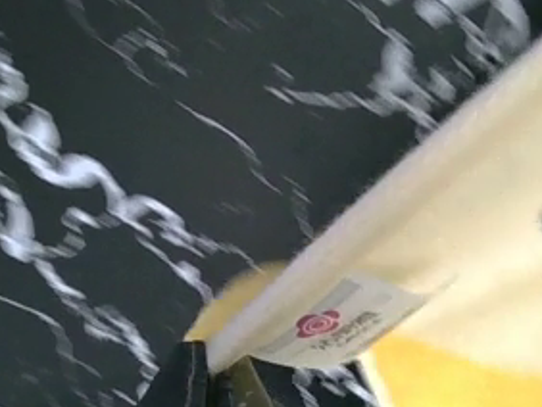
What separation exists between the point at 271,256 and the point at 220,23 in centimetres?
9.4

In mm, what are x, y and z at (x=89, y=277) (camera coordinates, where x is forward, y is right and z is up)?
(326, -80, -33)

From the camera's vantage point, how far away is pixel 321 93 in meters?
0.284

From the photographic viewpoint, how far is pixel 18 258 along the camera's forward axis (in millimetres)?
342

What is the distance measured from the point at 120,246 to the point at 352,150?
0.109 metres

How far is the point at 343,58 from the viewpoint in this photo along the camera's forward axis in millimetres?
281

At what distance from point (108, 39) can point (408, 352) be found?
0.590ft

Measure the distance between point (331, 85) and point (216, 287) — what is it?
0.090 metres

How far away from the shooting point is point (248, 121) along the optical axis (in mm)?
296

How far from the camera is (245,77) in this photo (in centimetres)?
29.7

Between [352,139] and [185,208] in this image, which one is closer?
[352,139]

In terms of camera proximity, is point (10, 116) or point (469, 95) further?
point (10, 116)

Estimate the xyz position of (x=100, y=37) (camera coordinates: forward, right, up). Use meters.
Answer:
(0.325, -0.073, 0.071)

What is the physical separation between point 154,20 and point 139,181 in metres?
0.066

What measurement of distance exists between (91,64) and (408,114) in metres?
0.141

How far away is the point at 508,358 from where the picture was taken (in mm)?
252

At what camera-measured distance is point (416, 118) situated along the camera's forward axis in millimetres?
270

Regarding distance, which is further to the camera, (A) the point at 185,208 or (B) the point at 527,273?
(A) the point at 185,208

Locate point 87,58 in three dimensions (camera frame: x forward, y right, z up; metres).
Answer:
(0.328, -0.080, 0.063)

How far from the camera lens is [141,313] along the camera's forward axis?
0.314 meters

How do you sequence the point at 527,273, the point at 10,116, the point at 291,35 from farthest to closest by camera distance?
the point at 10,116, the point at 291,35, the point at 527,273

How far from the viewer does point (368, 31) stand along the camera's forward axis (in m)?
0.278

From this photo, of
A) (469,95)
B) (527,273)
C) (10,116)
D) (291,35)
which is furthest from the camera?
(10,116)
